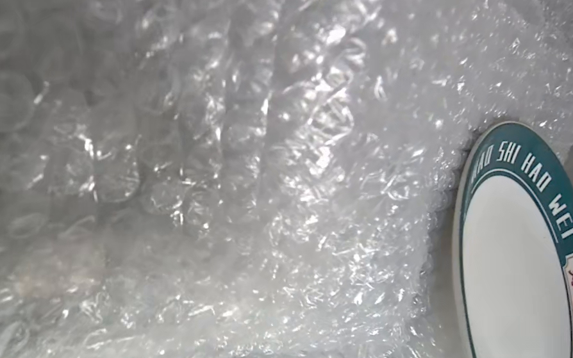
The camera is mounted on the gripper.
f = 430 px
* **real distance the surface at x=550, y=102 to the surface at x=234, y=333:** 27.8 centimeters.
* **depth at the surface at x=381, y=207:** 17.8 centimeters.
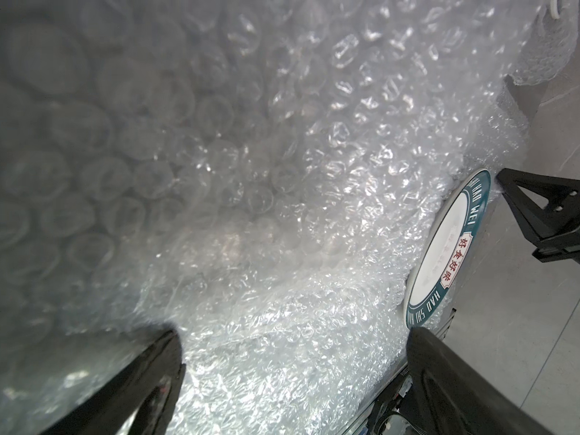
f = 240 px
* **real distance the surface at x=196, y=270 to the surface at x=216, y=241:** 1.2 centimeters.
* **depth at the surface at x=262, y=311:** 11.7 centimeters.
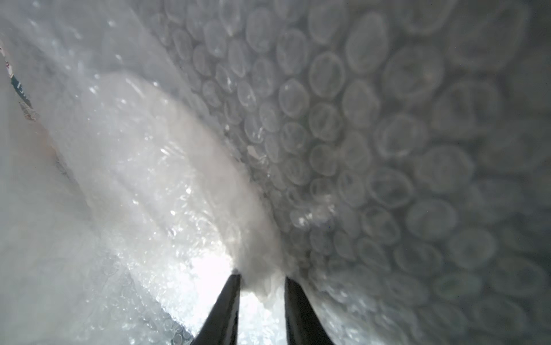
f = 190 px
* **real distance the surface at x=317, y=309 to the surface at x=302, y=264:** 2.2 centimeters.
* **depth at the surface at x=317, y=309:** 9.3 centimeters.
